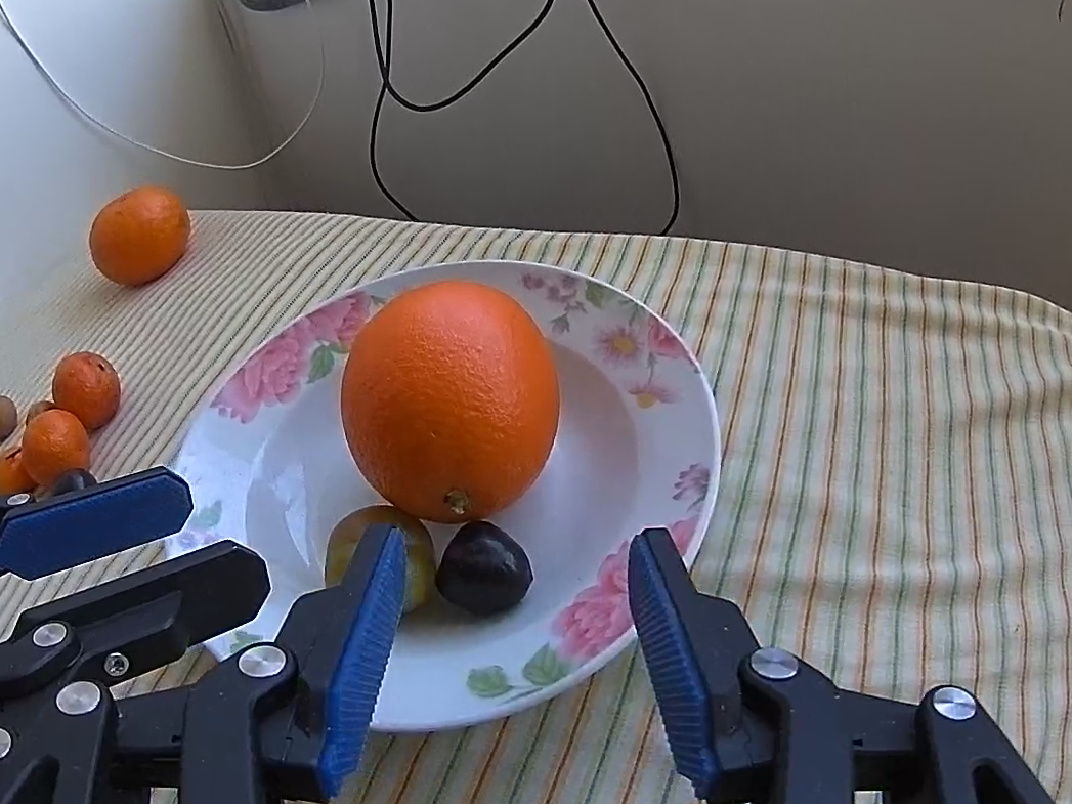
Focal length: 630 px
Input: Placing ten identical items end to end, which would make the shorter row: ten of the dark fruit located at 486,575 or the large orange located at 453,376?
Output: The dark fruit
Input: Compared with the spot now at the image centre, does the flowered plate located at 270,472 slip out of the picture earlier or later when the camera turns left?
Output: Later
